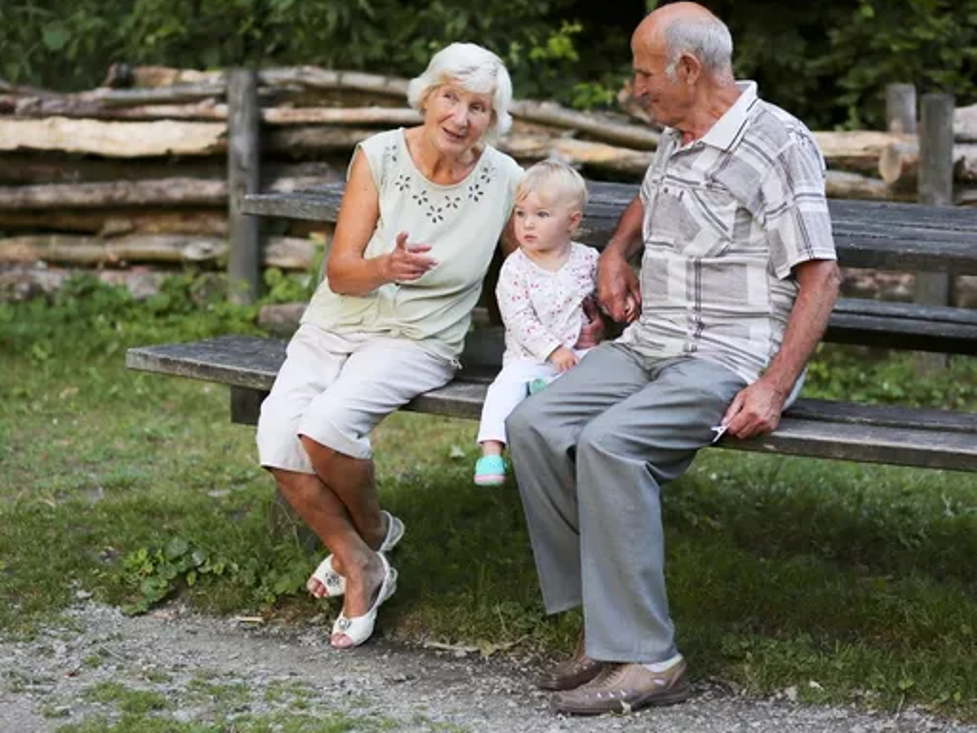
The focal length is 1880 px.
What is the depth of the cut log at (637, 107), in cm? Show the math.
Endpoints: (626, 81), (657, 127)
Real span ≈ 26.4 cm
Span in pixels = √((657 − 626)² + (127 − 81)²) = 55 px
Depth = focal length × real span ÷ span in pixels = 1880 × 26.4 ÷ 55 = 902.4 cm
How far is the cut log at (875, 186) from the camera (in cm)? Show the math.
Endpoints: (825, 186), (914, 194)
Real span ≈ 39.1 cm
Span in pixels = √((914 − 825)² + (194 − 186)²) = 89 px
Depth = focal length × real span ÷ span in pixels = 1880 × 39.1 ÷ 89 = 825.9 cm
